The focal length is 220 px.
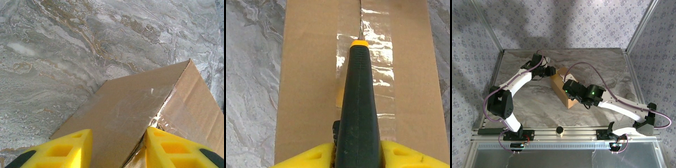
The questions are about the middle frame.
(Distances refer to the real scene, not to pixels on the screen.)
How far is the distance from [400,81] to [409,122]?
33 millimetres

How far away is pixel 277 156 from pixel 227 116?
19.4cm

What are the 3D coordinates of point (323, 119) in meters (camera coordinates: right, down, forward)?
(-0.010, 0.025, 0.163)

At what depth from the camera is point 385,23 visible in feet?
0.620

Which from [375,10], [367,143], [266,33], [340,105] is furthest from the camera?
[266,33]

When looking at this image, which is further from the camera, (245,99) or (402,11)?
(245,99)

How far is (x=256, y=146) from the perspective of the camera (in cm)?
31.0

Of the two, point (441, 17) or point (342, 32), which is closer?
point (342, 32)

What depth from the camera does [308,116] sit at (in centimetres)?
16.2

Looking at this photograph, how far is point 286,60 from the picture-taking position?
0.170m

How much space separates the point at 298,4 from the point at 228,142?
0.218 metres

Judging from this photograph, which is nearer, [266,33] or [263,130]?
[263,130]

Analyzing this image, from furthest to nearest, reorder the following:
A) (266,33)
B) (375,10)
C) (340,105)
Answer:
(266,33), (375,10), (340,105)

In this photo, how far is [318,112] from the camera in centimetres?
16.4

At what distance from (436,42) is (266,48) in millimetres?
293

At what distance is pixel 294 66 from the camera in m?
0.170

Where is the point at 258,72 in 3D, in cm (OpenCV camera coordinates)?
(-11.7, -1.8, 33.4)

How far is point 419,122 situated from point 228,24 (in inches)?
12.38

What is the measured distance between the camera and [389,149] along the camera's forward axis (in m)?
0.081

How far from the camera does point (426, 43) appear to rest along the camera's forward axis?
0.622ft

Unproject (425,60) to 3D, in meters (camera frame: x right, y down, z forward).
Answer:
(0.075, -0.020, 0.184)

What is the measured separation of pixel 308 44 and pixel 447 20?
34.1cm

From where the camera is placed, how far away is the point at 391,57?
0.181m
